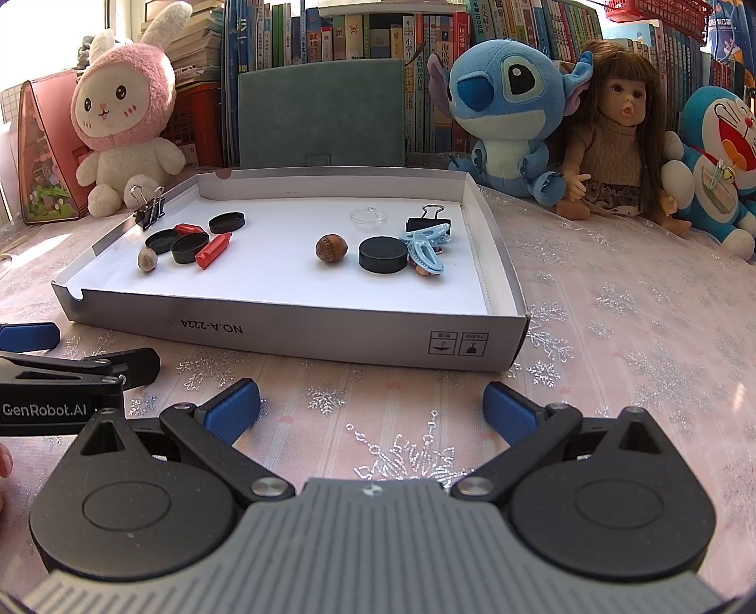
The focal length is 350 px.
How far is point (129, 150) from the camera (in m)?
0.354
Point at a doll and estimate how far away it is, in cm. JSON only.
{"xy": [615, 133], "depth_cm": 31.2}
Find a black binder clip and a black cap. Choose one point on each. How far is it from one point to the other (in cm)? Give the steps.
Black binder clip: at (424, 222), depth ≈ 26.5 cm
Black cap: at (382, 254), depth ≈ 23.2 cm
Gap across the image ≈ 4.4 cm
Depth gap = 26.5 − 23.2 = 3.3 cm
Total distance = √(gap across the image² + depth gap²) = √(4.4² + 3.3²) = 5.5 cm
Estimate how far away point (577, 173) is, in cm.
33.5
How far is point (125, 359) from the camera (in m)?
0.125
